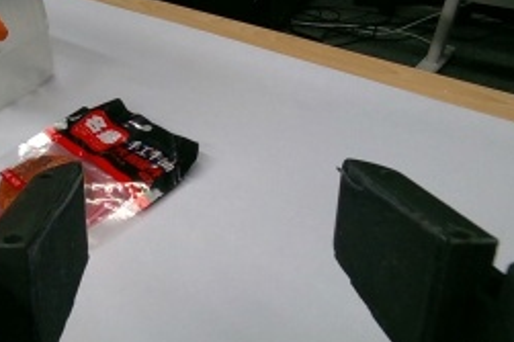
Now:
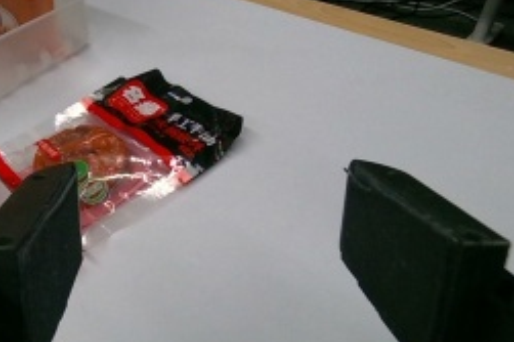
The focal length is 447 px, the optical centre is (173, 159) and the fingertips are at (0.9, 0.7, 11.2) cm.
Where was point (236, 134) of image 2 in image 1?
[193, 159]
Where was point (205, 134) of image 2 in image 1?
[164, 160]
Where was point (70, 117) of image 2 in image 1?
[34, 147]
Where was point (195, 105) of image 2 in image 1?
[155, 132]
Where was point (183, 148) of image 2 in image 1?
[142, 174]
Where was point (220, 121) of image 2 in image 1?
[177, 148]
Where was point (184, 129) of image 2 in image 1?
[143, 156]
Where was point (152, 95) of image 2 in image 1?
[114, 123]
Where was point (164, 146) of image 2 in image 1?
[124, 173]
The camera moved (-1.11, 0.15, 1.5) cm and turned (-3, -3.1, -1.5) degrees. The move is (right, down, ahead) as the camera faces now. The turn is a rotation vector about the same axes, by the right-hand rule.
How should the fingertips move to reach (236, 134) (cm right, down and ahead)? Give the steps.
Match in image 1: (193, 159)
Lens distortion: small
Without the rotation = (193, 159) rotated by (3, 3.1, 1.5) degrees = (218, 136)
Parallax in x = 218 - 236 = -18 px
Pixels from centre = 218 - 173 = 45 px
Depth = (focal length × move right - pixels from centre × move ahead) / parallax = (447 × (-1.11) - 45 × 1.5) / (-18) = (-496.17 - 67.5) / (-18) = -563.67 / (-18) = 31.3 cm
Right of the camera = (x - centre x) × depth / focal length = (236 - 173) × 31.3 / 447 = 4.4 cm
Down from the camera = (y - centre y) × depth / focal length = (134 - 159) × 31.3 / 447 = -1.8 cm
From the fingertips = (right, down, depth) - fingertips = (4.4, -1.8, 31.3) - (0.9, 0.7, 11.2) = (3.5, -2.5, 20.1) cm
Between the fingers? no
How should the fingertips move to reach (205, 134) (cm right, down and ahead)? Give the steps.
Match in image 1: (164, 160)
Lens distortion: small
Without the rotation = (164, 160) rotated by (3, 3.1, 1.5) degrees = (188, 137)
Parallax in x = 188 - 205 = -17 px
Pixels from centre = 188 - 173 = 15 px
Depth = (focal length × move right - pixels from centre × move ahead) / parallax = (447 × (-1.11) - 15 × 1.5) / (-17) = (-496.17 - 22.5) / (-17) = -518.67 / (-17) = 30.5 cm
Right of the camera = (x - centre x) × depth / focal length = (205 - 173) × 30.5 / 447 = 2.2 cm
Down from the camera = (y - centre y) × depth / focal length = (134 - 159) × 30.5 / 447 = -1.7 cm
From the fingertips = (right, down, depth) - fingertips = (2.2, -1.7, 30.5) - (0.9, 0.7, 11.2) = (1.3, -2.4, 19.3) cm
Between the fingers? no
